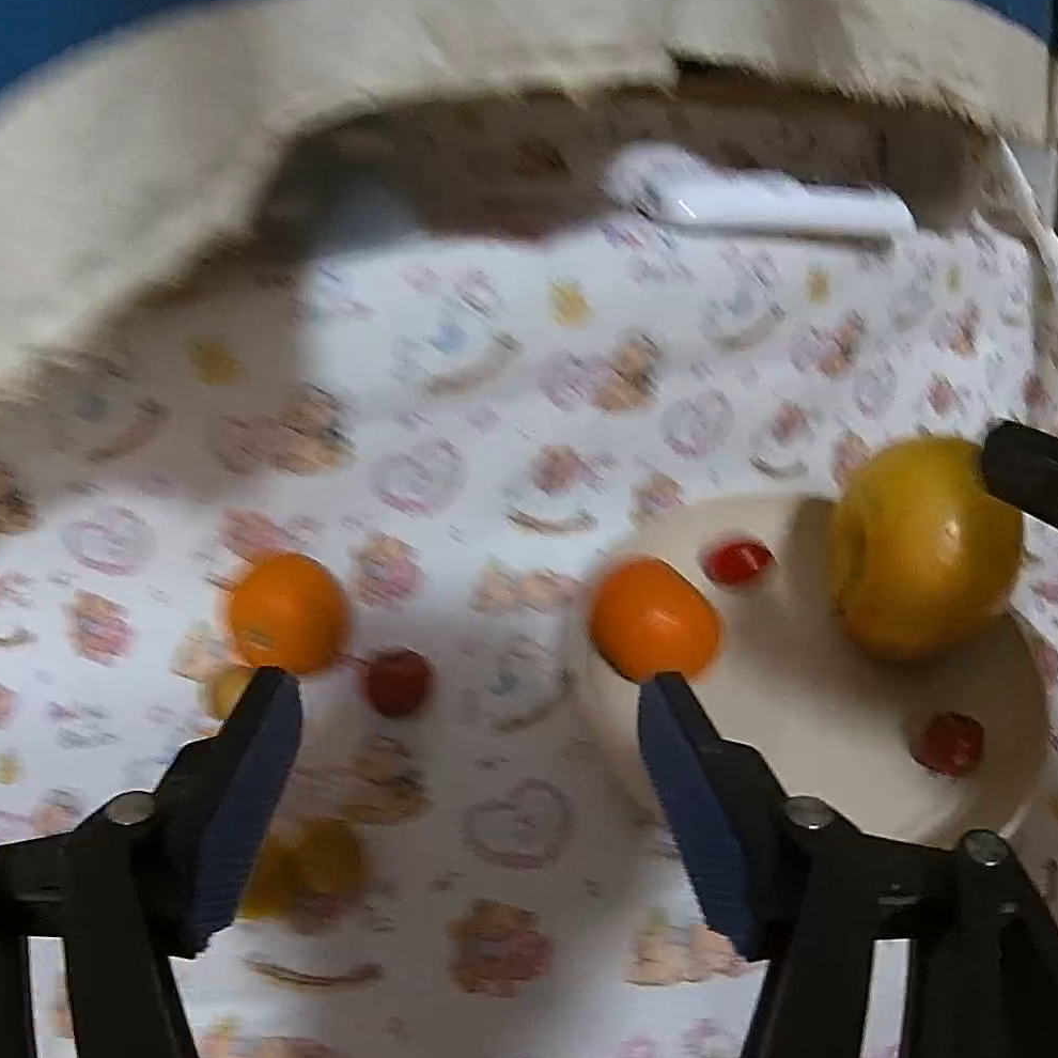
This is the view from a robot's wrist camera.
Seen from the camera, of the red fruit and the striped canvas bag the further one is the red fruit.
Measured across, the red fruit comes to 1 inch.
